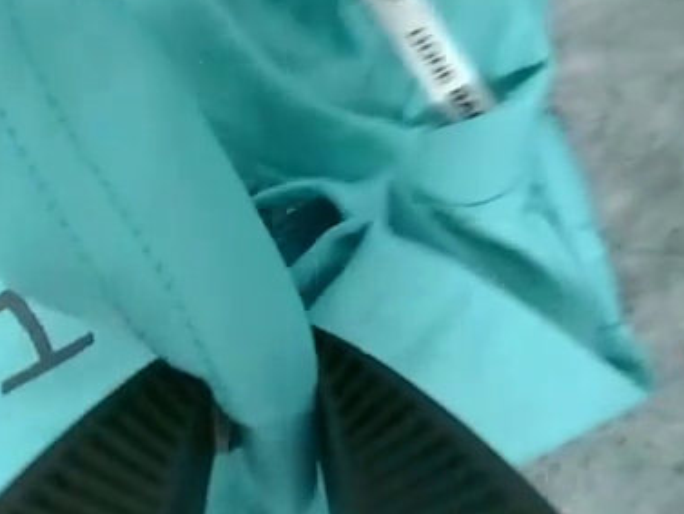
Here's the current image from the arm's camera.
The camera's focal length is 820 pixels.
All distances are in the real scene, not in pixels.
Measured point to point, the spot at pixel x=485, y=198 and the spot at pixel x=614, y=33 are 55 millimetres apart.
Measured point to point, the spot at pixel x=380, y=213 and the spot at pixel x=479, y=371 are 37 millimetres apart.
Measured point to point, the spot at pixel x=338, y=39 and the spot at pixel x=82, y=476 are 97 millimetres apart.
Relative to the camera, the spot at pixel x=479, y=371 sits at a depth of 164 millimetres.
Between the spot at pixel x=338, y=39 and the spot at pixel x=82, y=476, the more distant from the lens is the spot at pixel x=338, y=39.
